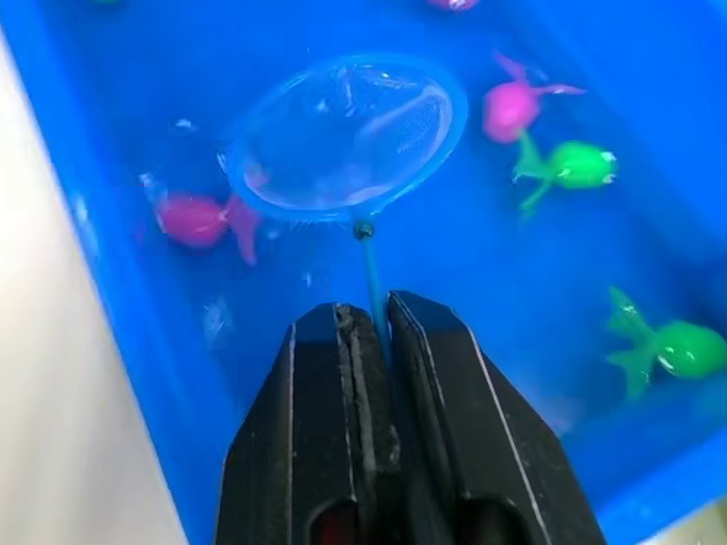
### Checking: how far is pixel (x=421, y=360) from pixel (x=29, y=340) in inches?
6.1 inches

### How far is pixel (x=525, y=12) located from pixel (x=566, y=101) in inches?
1.6 inches

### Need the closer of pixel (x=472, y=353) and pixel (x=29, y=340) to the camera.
Pixel (x=472, y=353)

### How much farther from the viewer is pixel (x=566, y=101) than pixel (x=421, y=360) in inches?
5.4 inches

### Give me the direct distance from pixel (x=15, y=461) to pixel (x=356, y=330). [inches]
5.6 inches

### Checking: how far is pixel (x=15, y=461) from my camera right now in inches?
6.5 inches

